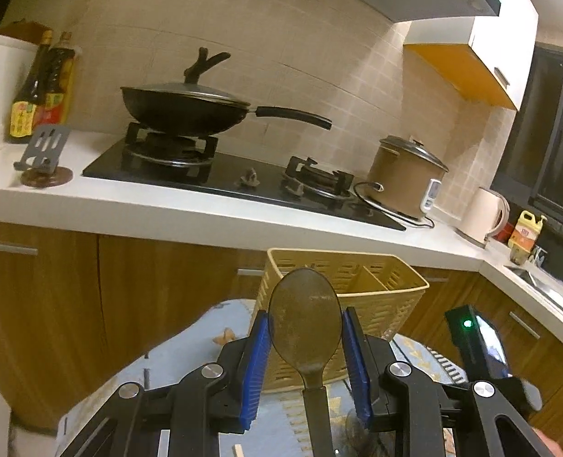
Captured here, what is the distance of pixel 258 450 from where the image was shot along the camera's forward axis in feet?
0.660

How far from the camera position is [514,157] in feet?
3.991

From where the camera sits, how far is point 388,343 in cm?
8.8

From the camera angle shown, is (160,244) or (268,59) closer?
(160,244)

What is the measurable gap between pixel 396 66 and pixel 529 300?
1.034 metres

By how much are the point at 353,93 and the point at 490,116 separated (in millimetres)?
765

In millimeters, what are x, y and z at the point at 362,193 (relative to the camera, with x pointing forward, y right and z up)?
(971, 288, 127)

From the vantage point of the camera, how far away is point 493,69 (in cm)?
73.4

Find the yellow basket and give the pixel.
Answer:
(381, 307)

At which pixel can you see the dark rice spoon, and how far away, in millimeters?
(304, 312), 123 millimeters

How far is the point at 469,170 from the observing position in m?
1.157

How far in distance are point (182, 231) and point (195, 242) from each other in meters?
0.026

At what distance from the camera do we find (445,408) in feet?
0.184

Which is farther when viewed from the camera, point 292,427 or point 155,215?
point 155,215

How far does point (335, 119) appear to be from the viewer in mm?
1018

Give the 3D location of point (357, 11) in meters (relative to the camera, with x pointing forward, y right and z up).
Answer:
(0.825, 0.266, 0.855)

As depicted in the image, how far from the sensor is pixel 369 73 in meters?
0.967

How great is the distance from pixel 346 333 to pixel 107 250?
382 millimetres

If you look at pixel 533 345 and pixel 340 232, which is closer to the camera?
pixel 340 232
